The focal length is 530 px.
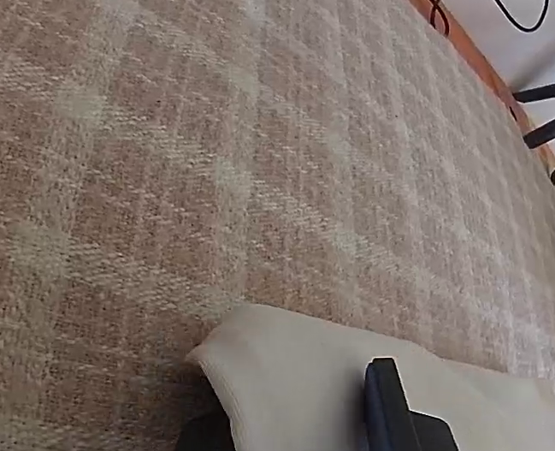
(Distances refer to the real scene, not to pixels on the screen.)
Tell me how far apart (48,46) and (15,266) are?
56 millimetres

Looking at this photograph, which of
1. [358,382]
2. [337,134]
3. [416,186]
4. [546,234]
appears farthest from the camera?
[546,234]

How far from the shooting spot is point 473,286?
0.789 feet

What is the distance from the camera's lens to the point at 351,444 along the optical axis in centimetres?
10.9

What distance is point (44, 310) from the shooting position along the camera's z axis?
0.094m

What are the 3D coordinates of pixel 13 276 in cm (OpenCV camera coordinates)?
(-5.1, 1.0, 9.2)

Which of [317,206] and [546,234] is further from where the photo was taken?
[546,234]

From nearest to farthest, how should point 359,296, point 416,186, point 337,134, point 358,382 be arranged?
point 358,382
point 359,296
point 337,134
point 416,186

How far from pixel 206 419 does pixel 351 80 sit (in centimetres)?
16.6

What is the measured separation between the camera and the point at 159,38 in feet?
0.471

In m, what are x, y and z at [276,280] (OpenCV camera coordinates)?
(0.000, 0.015, 0.144)

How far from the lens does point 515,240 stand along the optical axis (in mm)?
320

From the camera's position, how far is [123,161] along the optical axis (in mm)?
120

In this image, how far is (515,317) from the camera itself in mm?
272

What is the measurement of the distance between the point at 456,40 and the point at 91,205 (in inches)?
15.29

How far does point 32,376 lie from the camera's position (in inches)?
3.43

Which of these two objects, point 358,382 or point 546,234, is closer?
point 358,382

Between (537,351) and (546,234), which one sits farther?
(546,234)

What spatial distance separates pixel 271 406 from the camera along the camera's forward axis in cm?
9.9

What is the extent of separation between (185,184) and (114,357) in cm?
5.0

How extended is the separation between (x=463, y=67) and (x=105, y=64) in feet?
1.074

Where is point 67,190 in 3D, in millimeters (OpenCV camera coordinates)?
(-46, -8, 107)
